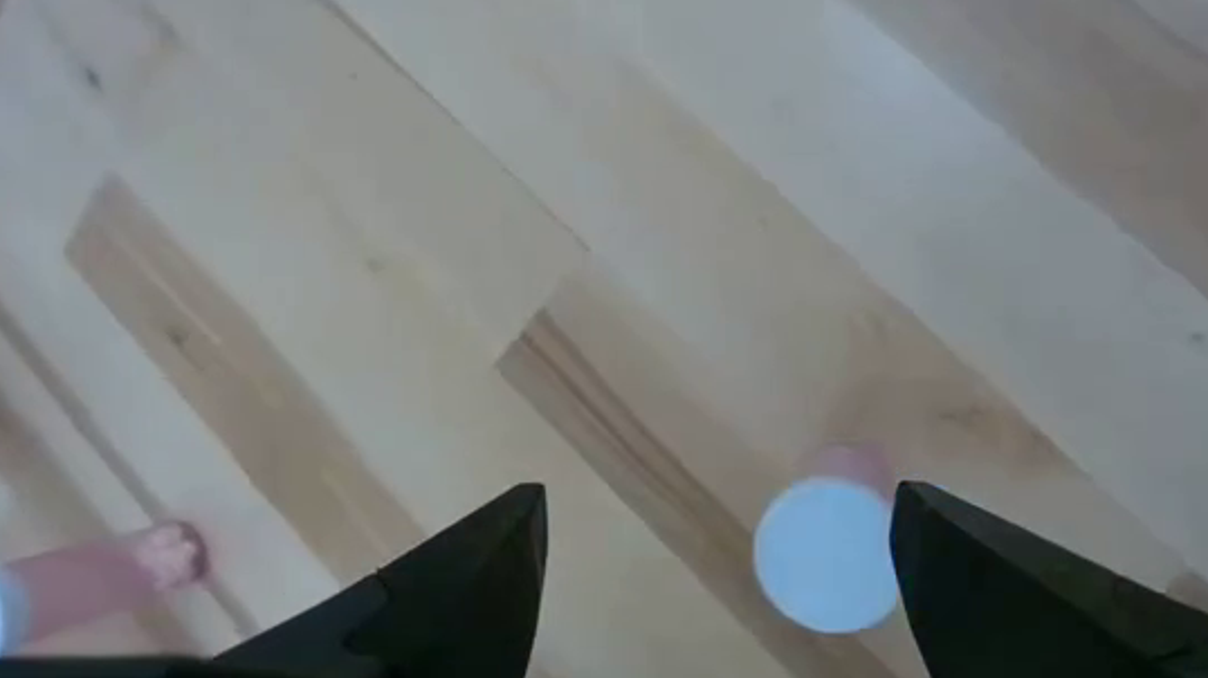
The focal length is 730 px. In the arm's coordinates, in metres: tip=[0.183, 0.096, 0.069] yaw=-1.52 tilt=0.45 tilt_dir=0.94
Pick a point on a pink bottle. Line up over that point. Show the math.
Pink bottle: at (3, 602)
Going straight down, the gripper lands at: (813, 435)
Offset right in the image ≈ -0.203 m
Offset up in the image ≈ -0.046 m
Image right, in the arm's axes = (cos(yaw), sin(yaw)) = (cos(-1.52), sin(-1.52)) = (0.051, -0.999)
Image up, in the arm's axes = (-sin(yaw), cos(yaw)) = (0.999, 0.051)
Move = offset right × image right + offset up × image up = -0.203 × (0.051, -0.999) + (-0.046) × (0.999, 0.051) = (-0.056, 0.200) m
Goal = tip + move = (0.183, 0.096) + (-0.056, 0.200) = (0.127, 0.296) m
Length of the move = √((-0.056)² + 0.200²) = 0.208 m
Already lined up (within 0.02 m)? 0.208 ≥ 0.02, so no
